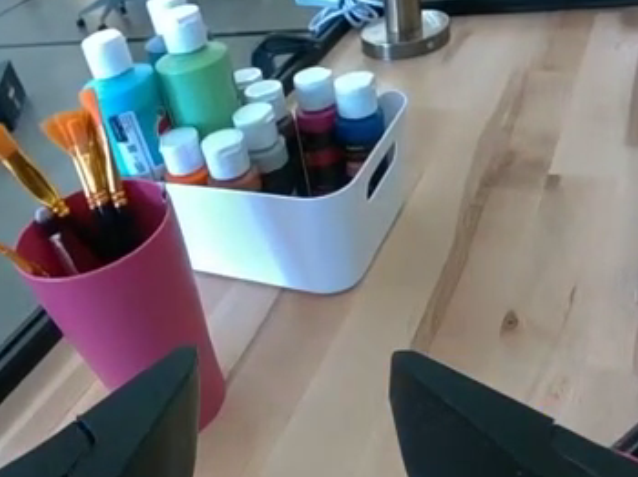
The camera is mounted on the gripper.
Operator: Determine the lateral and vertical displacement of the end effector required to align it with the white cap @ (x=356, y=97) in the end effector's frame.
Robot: 5.7 centimeters to the right, then 3.2 centimeters up.
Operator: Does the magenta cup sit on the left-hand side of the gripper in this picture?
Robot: Yes.
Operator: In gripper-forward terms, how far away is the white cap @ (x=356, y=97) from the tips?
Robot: 26.8 centimeters.
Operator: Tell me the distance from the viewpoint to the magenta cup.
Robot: 25.8 centimeters.
